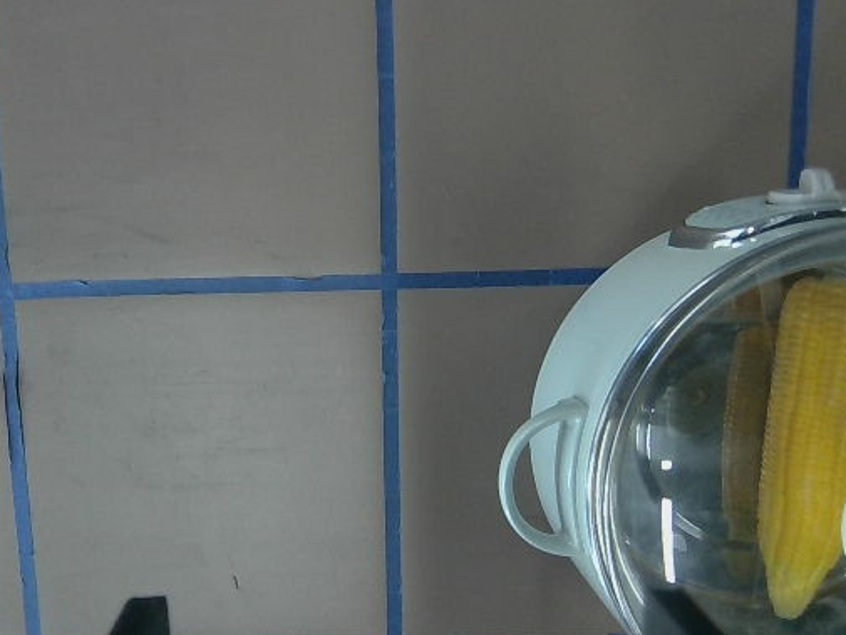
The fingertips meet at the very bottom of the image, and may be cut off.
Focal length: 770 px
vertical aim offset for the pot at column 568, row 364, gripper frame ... up: 0.6 inches
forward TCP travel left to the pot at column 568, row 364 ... 9.4 inches
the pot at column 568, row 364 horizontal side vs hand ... right
